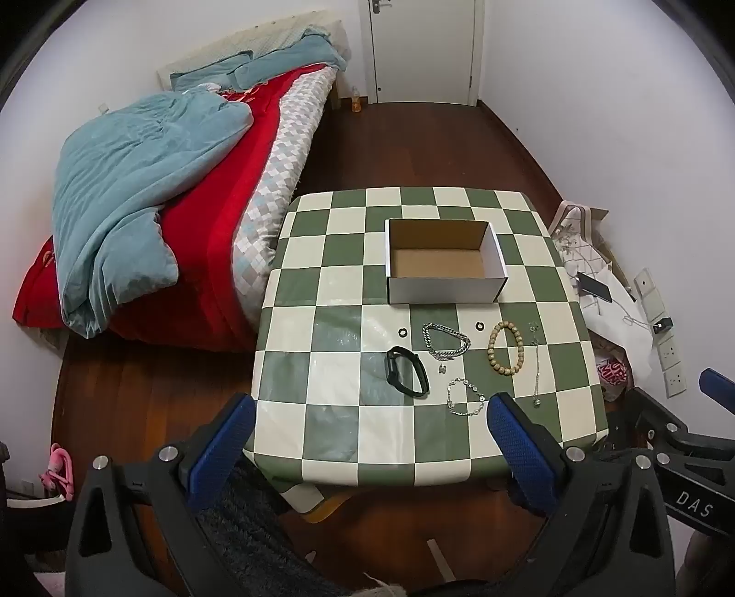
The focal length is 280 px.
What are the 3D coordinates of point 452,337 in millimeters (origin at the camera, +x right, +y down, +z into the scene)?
(124, 38, 408)

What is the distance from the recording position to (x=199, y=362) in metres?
0.88

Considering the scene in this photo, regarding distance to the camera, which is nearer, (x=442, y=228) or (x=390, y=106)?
(x=442, y=228)

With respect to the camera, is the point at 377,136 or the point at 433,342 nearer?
the point at 433,342

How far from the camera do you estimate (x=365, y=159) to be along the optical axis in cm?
139.9

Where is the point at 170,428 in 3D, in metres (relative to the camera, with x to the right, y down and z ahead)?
(-0.706, 0.415, 0.752)

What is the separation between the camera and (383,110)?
1785 mm

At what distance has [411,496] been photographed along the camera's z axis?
651 mm

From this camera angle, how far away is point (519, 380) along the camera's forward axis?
36.5 cm

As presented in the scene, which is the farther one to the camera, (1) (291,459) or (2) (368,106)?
(2) (368,106)

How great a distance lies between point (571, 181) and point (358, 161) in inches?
43.89

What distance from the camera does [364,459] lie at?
33.1 cm

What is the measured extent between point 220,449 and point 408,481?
0.32 meters

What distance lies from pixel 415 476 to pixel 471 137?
6.312ft

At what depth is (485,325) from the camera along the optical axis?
0.41 metres

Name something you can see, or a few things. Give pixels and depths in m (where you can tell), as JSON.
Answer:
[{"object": "door", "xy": [425, 46]}, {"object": "green-and-cream checkered table", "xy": [322, 331], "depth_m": 0.426}, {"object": "black wristband", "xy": [407, 370], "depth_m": 0.389}, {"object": "thin sparkly bracelet", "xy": [466, 397]}, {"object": "thin pendant necklace", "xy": [536, 368]}, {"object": "thick silver chain", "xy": [447, 342]}]

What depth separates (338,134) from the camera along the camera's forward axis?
159.0 centimetres

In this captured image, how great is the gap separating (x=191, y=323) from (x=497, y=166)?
1.63 m
